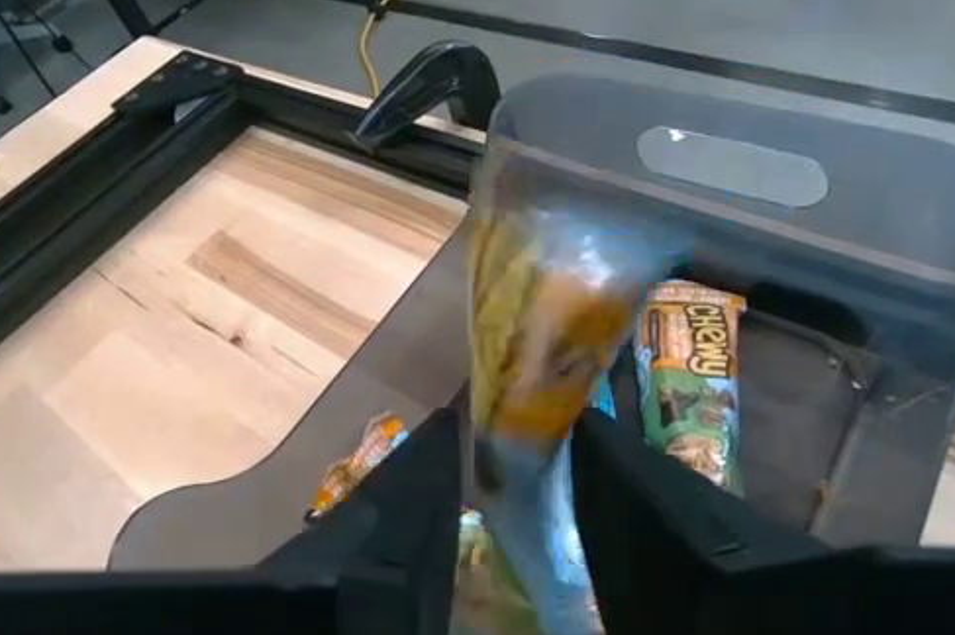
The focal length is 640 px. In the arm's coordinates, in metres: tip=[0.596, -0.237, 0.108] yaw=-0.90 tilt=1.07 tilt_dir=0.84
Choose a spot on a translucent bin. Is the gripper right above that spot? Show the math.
Translucent bin: at (914, 202)
Spot straight below the gripper: (518, 438)
Error right in the picture: about 0.101 m
Error up in the picture: about 0.074 m
Picture right, in the arm's axes = (cos(yaw), sin(yaw)) = (cos(-0.90), sin(-0.90)) = (0.622, -0.783)
Picture up, in the arm's axes = (-sin(yaw), cos(yaw)) = (0.783, 0.622)
Move = error right * picture right + error up * picture up = 0.101 * (0.622, -0.783) + 0.074 * (0.783, 0.622) = (0.121, -0.033) m
Target = tip + move = (0.596, -0.237) + (0.121, -0.033) = (0.717, -0.270) m
Length of the move = sqrt(0.121^2 + (-0.033)^2) = 0.125 m
Lined up (within 0.02 m)? 0.125 >= 0.02, so no
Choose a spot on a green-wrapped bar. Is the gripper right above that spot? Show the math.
Green-wrapped bar: at (693, 392)
Spot straight below the gripper: (518, 438)
Error right in the picture: about 0.039 m
Error up in the picture: about 0.049 m
Picture right, in the arm's axes = (cos(yaw), sin(yaw)) = (cos(-0.90), sin(-0.90)) = (0.622, -0.783)
Picture up, in the arm's axes = (-sin(yaw), cos(yaw)) = (0.783, 0.622)
Move = error right * picture right + error up * picture up = 0.039 * (0.622, -0.783) + 0.049 * (0.783, 0.622) = (0.063, 0.000) m
Target = tip + move = (0.596, -0.237) + (0.063, 0.000) = (0.659, -0.237) m
Length of the move = sqrt(0.063^2 + 0.000^2) = 0.063 m
Lined up (within 0.02 m)? 0.063 >= 0.02, so no
